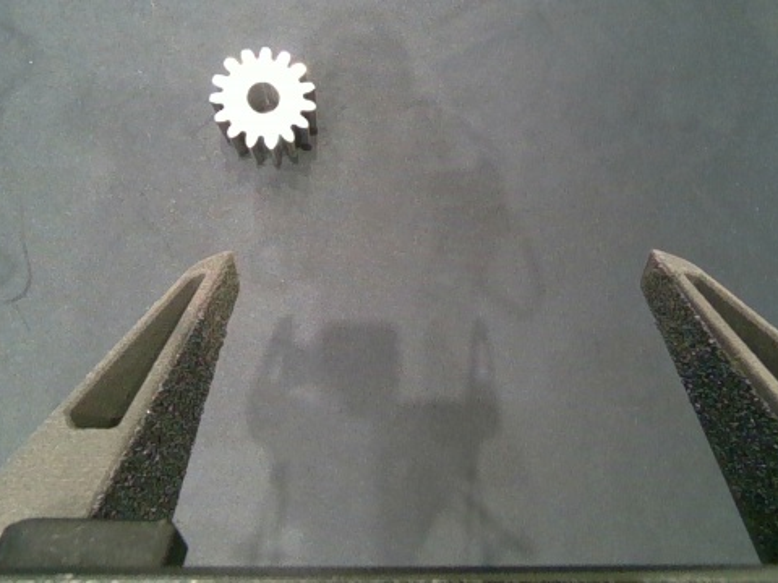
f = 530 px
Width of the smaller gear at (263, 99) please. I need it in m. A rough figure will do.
0.05 m.

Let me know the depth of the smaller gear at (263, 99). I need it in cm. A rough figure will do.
27 cm.

